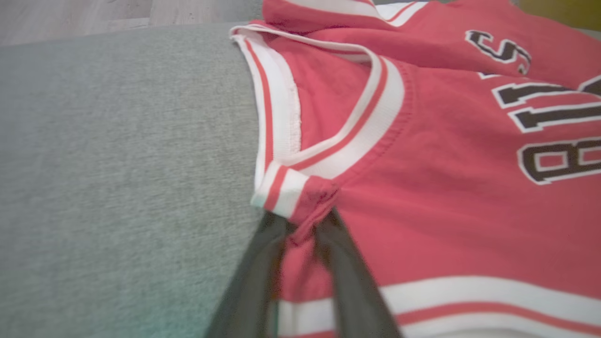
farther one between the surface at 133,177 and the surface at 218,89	surface at 218,89
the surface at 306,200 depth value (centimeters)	8.6
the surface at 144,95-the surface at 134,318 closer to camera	surface at 134,318
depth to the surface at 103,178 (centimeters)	9.6
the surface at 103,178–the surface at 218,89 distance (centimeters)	7.2
